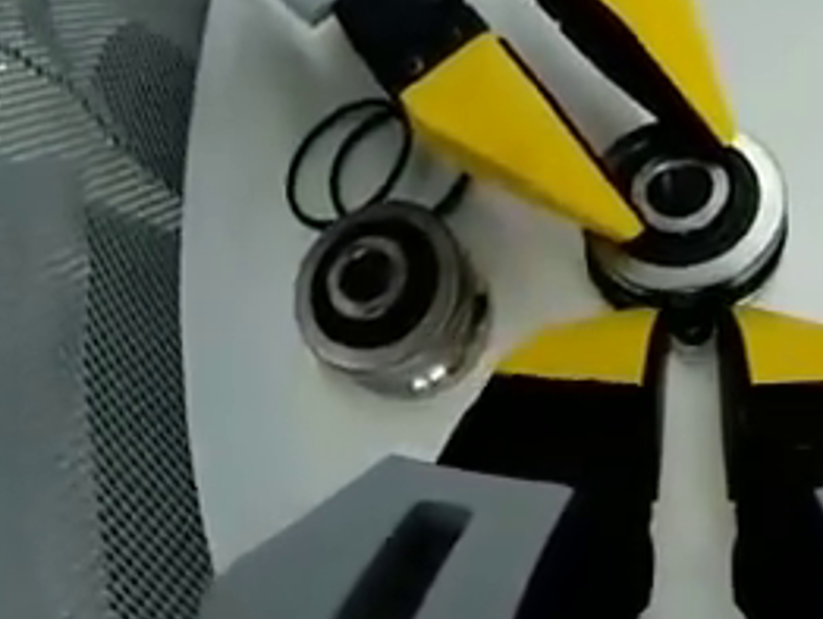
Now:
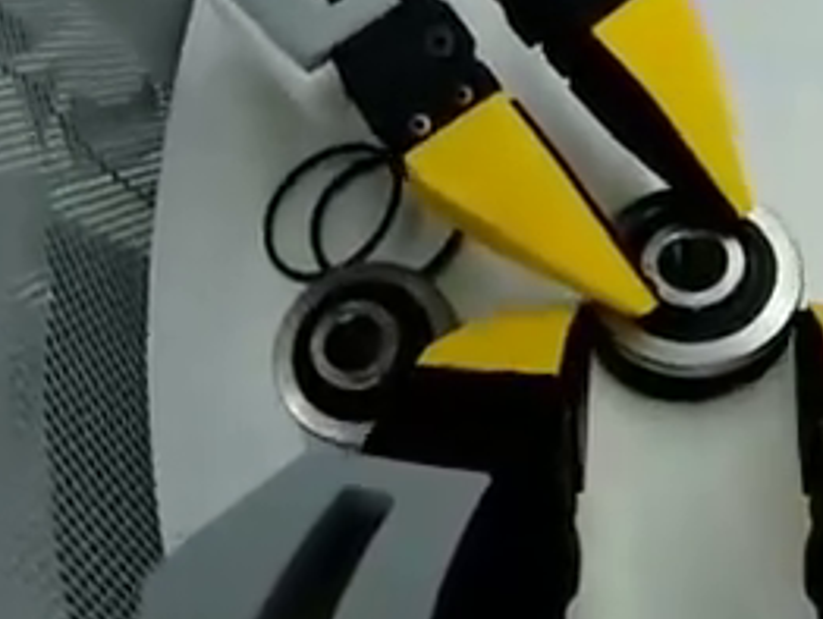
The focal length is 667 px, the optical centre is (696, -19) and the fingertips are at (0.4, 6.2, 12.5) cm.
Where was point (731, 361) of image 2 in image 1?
[716, 283]
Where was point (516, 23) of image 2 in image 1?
out of view
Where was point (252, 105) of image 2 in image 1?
[271, 69]
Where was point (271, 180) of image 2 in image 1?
[293, 140]
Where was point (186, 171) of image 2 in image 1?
[212, 137]
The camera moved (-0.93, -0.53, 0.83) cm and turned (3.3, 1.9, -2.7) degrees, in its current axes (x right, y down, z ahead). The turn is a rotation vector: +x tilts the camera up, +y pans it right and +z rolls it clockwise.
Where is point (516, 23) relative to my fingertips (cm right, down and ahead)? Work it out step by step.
Same point in image 1: out of view, so can't triangulate
Depth ≈ 14.1 cm
Right of the camera = (x − centre x) × depth / focal length = (516 − 696) × 14.1 / 667 = -3.8 cm
Down from the camera = (y − centre y) × depth / focal length = (23 − (-19)) × 14.1 / 667 = 0.9 cm
Offset = (right, down, depth) − fingertips = (-3.8, 0.9, 14.1) − (0.4, 6.2, 12.5) = (-4.2, -5.3, 1.6) cm
Is that point where the fingertips would close? no
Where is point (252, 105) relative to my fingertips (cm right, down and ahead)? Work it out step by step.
Same point in image 1: (271, 69)
Lens distortion: too large to triangulate
Depth ≈ 17.6 cm
Right of the camera ≈ -14.1 cm
Down from the camera ≈ 3.9 cm
Offset = (right, down, depth) − fingertips = (-14.1, 3.9, 17.6) − (0.4, 6.2, 12.5) = (-14.5, -2.3, 5.1) cm
Is that point where the fingertips would close? no
